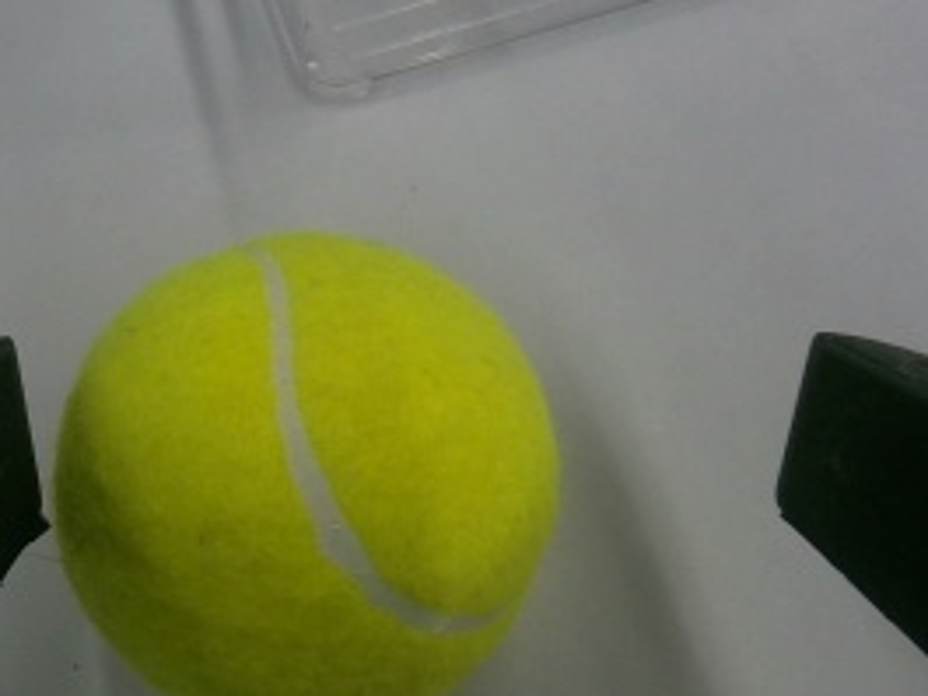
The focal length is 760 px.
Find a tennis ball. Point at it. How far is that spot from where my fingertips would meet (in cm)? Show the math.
Where the fingertips would meet: at (412, 421), depth ≈ 11.2 cm
Tennis ball: at (309, 466), depth ≈ 7.8 cm
Ahead = object depth − fingertip depth = 7.8 − 11.2 = -3.4 cm
Right of the fingertips ≈ -1.3 cm
Down from the fingertips ≈ 0.3 cm
Total distance = √(ahead² + right² + down²) = √((-3.4)² + (-1.3)² + 0.3²) = 3.7 cm
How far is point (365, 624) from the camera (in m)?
0.080
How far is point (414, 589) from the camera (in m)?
0.080
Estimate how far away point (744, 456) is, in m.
0.137
